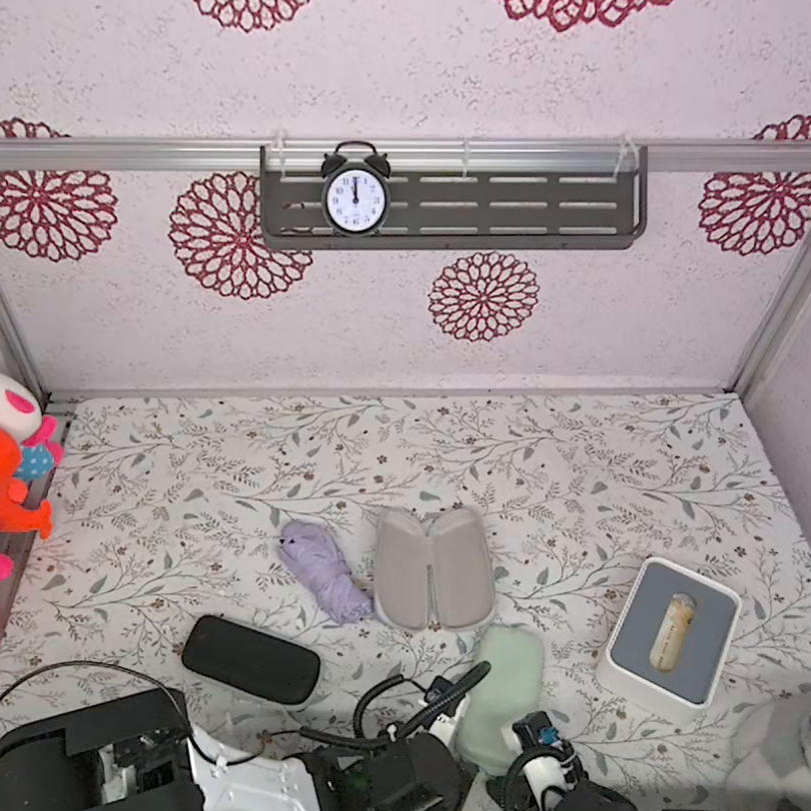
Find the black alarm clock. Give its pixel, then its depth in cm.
(357, 199), 91.8 cm
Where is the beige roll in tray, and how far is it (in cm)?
(666, 648), 92.9 cm
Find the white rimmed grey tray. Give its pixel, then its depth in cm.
(670, 636), 94.2 cm
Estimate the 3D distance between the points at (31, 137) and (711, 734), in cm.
111.5
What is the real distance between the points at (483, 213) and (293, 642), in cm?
60.2
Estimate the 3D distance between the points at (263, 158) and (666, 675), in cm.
79.2
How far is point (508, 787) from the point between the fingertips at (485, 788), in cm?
5.7
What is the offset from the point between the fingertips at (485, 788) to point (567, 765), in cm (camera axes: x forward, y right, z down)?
-10.8, 6.1, -6.9
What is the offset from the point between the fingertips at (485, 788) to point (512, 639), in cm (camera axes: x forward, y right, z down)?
9.0, 4.9, -14.5
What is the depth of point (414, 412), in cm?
122.6
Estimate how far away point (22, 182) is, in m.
0.989
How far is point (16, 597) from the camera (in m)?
1.003
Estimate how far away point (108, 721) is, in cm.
48.2
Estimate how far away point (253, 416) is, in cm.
121.4
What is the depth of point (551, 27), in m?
0.851
